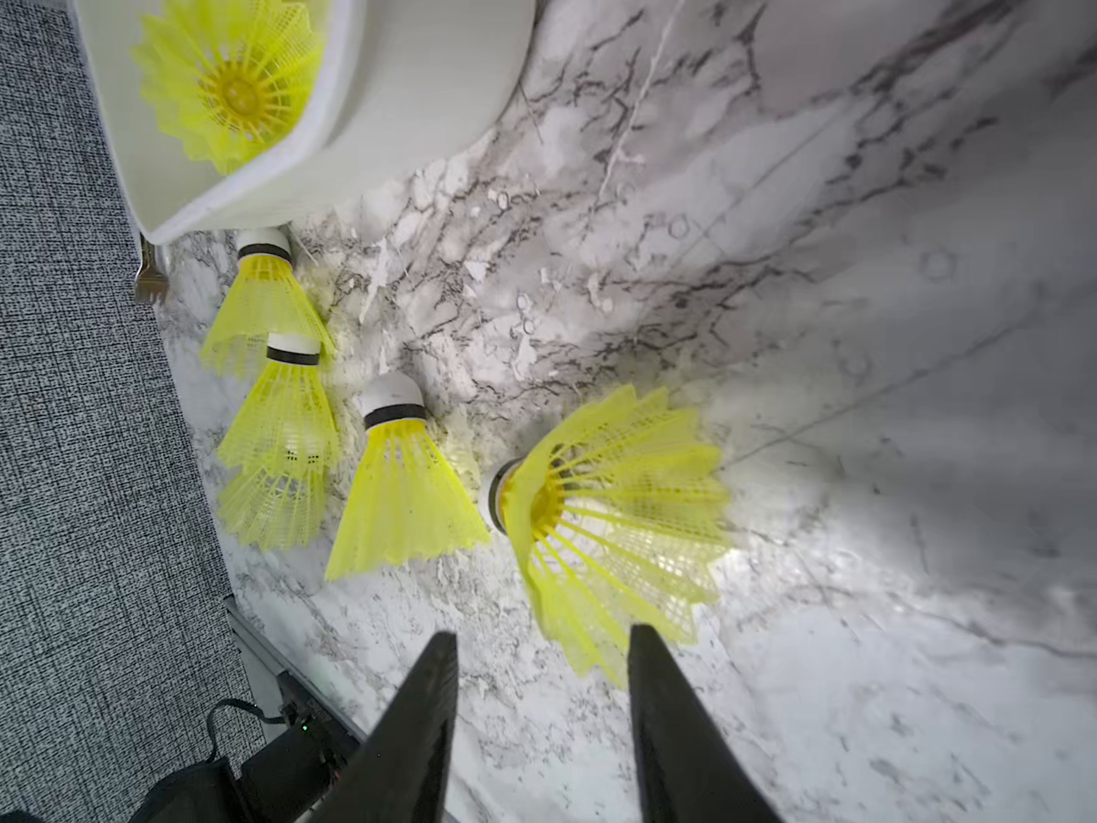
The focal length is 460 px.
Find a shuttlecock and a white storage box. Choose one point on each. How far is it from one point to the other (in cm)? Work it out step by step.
Shuttlecock: at (412, 516), depth ≈ 17.7 cm
White storage box: at (421, 66), depth ≈ 10.8 cm
Gap in the image plane ≈ 11.6 cm
Depth gap = 17.7 - 10.8 = 6.9 cm
Total distance = √(gap in the image plane² + depth gap²) = √(11.6² + 6.9²) = 13.5 cm
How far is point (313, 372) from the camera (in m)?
0.263
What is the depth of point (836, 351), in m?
0.103
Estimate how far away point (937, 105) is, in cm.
8.4
